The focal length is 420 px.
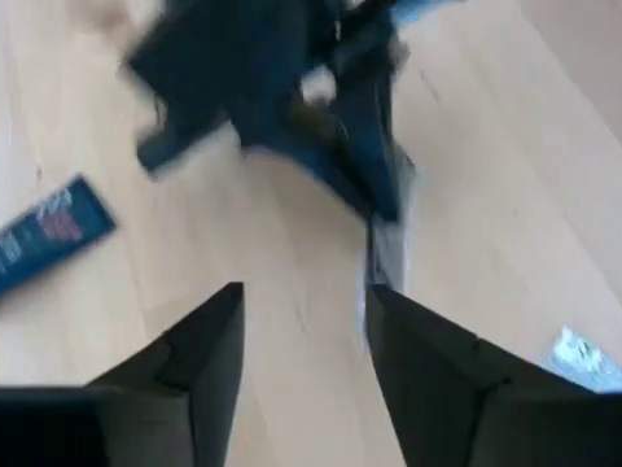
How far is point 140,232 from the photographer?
245 millimetres

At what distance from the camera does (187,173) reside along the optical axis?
254 mm

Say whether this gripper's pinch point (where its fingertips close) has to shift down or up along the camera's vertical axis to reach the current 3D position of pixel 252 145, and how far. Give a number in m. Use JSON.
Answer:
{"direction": "up", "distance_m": 0.059}

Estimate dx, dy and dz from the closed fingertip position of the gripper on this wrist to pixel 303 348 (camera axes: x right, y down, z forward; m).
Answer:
(-0.004, 0.043, 0.113)

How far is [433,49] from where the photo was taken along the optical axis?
269 mm

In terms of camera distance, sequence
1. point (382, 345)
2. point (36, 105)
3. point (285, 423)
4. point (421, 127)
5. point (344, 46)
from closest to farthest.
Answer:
point (382, 345) → point (344, 46) → point (285, 423) → point (421, 127) → point (36, 105)

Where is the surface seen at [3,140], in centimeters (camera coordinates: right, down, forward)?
(-21.3, -6.4, 26.9)

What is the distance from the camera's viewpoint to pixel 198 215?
24.6cm

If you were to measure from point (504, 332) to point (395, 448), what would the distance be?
79 mm

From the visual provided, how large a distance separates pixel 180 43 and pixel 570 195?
21.6 centimetres

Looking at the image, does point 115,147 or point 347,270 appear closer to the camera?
point 347,270

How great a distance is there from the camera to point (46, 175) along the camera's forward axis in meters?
0.259

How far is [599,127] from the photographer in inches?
9.81

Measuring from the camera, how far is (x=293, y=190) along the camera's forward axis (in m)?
0.248

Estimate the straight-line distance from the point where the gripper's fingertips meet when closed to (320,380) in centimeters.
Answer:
12.3

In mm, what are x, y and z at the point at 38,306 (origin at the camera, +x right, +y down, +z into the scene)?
(-163, 44, 235)

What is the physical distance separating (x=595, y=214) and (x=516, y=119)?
0.217ft

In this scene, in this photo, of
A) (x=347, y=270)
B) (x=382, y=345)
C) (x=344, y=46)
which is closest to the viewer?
(x=382, y=345)

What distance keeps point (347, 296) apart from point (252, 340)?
5.7 cm

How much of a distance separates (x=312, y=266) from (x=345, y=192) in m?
0.048

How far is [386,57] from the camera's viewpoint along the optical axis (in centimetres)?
17.0

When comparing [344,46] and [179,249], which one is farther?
[179,249]

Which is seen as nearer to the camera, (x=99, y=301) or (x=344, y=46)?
(x=344, y=46)

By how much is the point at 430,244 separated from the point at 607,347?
94mm

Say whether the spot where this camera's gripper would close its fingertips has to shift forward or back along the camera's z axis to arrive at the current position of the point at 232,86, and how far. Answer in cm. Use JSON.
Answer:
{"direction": "forward", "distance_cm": 2.7}

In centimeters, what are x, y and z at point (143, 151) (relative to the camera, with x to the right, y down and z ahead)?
(-8.4, -4.1, 20.4)

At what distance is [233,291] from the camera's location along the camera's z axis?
0.097 meters
